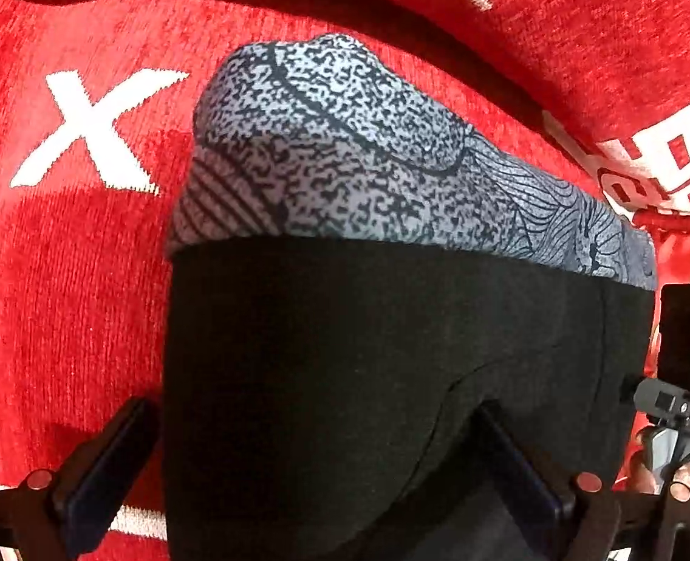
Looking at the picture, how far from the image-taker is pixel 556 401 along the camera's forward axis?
0.411 feet

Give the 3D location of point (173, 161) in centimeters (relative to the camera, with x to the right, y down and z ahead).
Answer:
(-5.8, -4.1, 11.4)

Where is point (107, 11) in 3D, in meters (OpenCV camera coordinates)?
(-0.096, -0.116, 0.104)

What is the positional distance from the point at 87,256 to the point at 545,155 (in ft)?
0.989

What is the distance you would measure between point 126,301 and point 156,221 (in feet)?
0.092

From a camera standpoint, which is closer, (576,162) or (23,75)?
(23,75)

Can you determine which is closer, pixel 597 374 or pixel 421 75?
pixel 597 374

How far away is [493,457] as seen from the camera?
9.2 cm

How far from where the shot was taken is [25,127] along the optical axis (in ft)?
0.312

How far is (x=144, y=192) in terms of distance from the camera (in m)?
0.109

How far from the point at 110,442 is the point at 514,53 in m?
0.235

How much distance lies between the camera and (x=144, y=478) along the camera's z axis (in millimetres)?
101

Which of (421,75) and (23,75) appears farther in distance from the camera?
(421,75)

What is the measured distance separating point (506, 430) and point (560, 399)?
0.181ft

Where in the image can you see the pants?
[370,364]

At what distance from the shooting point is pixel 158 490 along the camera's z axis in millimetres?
104

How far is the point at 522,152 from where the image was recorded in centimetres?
23.1

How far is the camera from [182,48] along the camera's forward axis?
0.116 metres
